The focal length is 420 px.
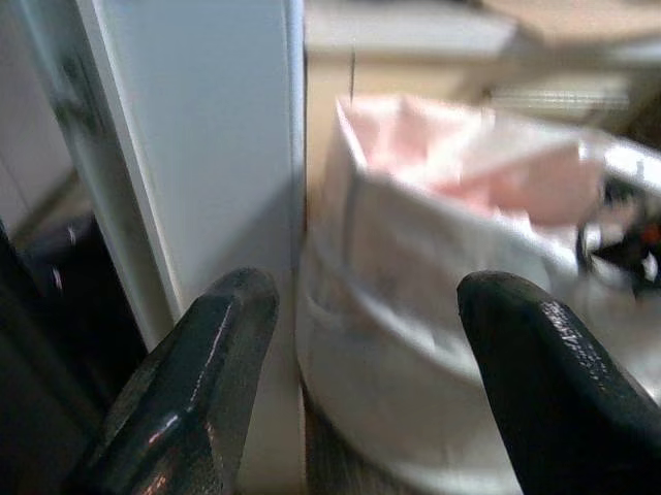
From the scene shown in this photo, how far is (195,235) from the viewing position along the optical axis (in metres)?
0.42

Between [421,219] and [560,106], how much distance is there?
442mm

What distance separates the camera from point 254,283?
91 mm

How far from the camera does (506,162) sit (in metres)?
0.55

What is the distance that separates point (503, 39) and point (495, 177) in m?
0.18

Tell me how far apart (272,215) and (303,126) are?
0.10 metres

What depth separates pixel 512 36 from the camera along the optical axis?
534 millimetres

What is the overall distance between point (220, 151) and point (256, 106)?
5.2cm

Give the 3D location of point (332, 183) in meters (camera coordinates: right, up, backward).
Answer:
(-0.001, 0.058, -0.368)

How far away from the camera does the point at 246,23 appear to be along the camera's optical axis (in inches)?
11.92

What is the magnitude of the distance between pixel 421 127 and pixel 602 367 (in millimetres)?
483

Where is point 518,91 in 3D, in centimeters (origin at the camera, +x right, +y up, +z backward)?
(26.2, 22.4, -58.4)

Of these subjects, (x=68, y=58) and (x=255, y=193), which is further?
(x=255, y=193)

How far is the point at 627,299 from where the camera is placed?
278 mm

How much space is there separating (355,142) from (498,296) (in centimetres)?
27.2

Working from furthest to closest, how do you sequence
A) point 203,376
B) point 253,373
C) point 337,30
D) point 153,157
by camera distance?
point 337,30 > point 153,157 > point 253,373 > point 203,376

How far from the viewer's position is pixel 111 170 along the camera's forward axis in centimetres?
36.1

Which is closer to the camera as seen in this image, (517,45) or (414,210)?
(414,210)

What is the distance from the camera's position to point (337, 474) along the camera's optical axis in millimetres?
464

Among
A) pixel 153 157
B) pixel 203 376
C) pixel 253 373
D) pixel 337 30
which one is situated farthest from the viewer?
pixel 337 30

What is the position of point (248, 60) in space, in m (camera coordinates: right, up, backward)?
(-0.064, 0.146, -0.319)

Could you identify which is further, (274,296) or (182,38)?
(182,38)

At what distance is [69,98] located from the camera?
31.6 centimetres
